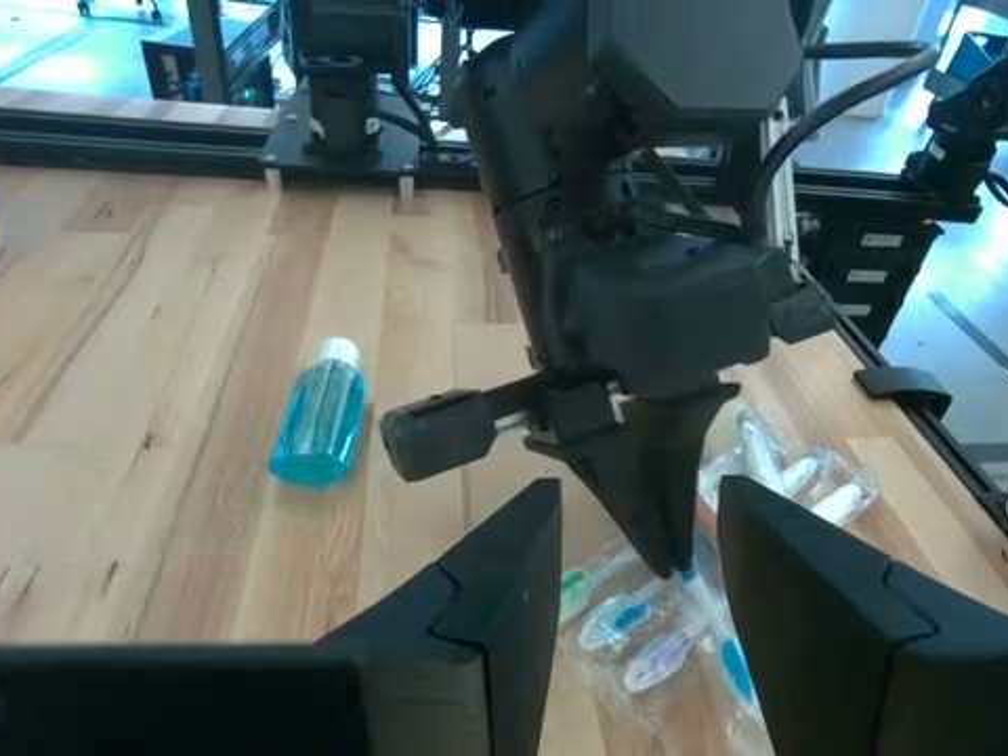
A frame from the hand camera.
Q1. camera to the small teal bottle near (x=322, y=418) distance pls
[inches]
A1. ~12.7 in

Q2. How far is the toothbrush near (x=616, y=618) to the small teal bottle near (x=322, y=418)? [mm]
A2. ~165 mm

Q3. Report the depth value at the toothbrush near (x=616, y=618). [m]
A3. ~0.276 m

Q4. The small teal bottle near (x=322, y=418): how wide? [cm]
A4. ~3.6 cm

